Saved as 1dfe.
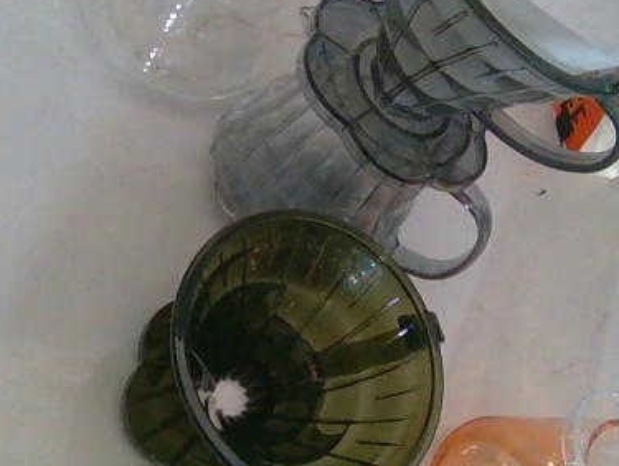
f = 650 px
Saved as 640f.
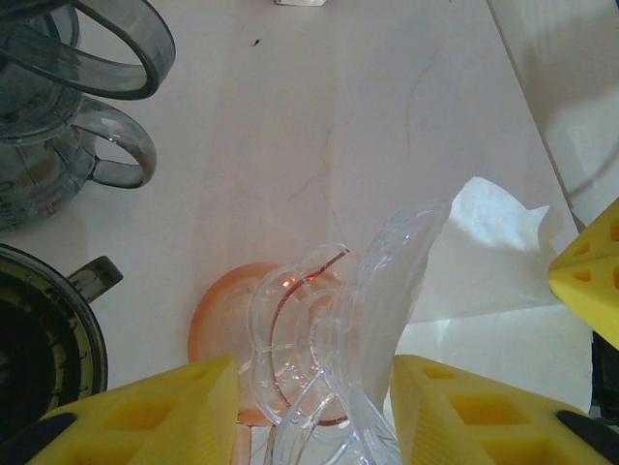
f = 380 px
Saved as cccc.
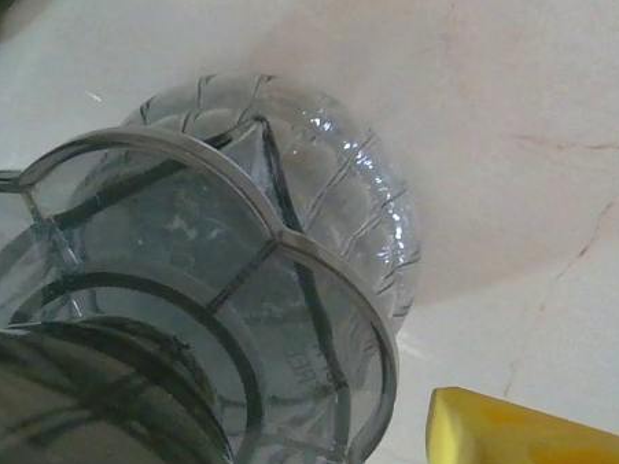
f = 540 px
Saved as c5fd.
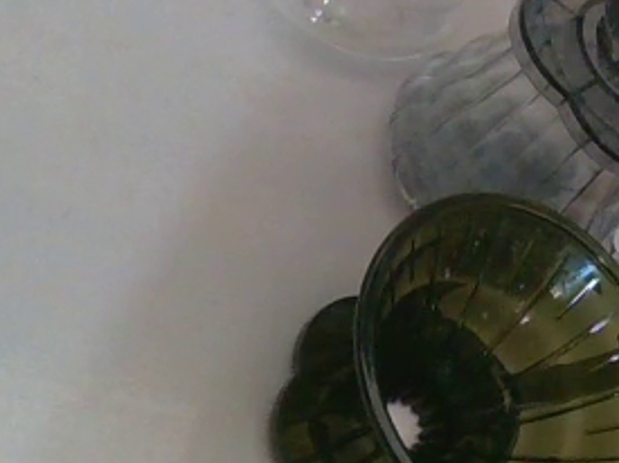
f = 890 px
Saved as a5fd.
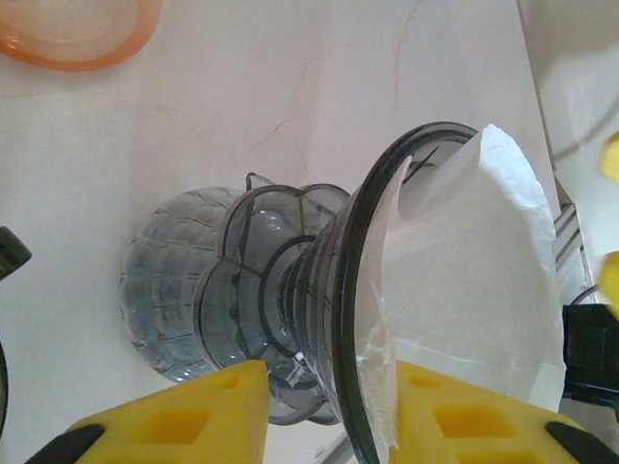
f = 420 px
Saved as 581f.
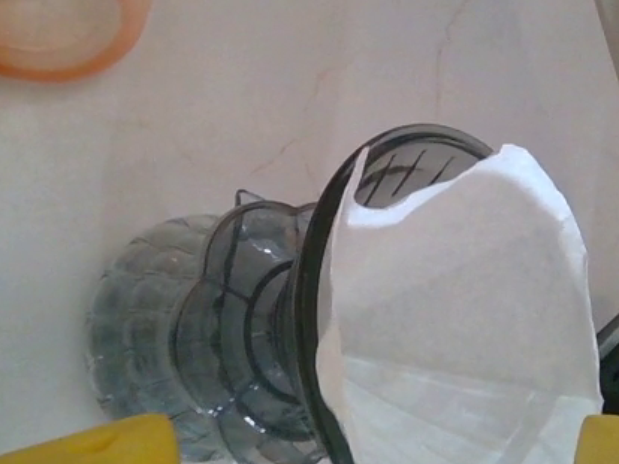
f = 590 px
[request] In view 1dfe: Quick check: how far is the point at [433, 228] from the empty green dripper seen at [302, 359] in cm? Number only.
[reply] 15.3
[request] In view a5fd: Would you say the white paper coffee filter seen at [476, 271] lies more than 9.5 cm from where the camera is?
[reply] yep
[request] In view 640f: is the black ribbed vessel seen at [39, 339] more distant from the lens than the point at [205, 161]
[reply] nope
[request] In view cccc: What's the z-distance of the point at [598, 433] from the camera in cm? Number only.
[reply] 7.5
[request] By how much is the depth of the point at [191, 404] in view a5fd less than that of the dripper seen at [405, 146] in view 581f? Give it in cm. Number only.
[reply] 8.2
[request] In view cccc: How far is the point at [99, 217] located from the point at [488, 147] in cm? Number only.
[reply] 12.7
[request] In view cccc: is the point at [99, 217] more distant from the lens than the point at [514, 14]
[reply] nope
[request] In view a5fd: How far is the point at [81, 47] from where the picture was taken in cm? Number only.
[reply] 21.0
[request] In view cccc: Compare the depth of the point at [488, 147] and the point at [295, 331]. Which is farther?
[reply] point at [488, 147]
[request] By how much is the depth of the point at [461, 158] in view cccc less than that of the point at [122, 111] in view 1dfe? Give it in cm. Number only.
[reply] 14.5
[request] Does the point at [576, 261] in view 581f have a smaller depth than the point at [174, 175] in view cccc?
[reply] nope
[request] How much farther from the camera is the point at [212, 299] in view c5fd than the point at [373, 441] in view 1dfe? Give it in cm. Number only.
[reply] 7.3
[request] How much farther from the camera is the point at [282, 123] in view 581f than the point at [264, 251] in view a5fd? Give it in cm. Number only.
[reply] 18.3
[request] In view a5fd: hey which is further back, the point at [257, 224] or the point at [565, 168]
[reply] point at [565, 168]
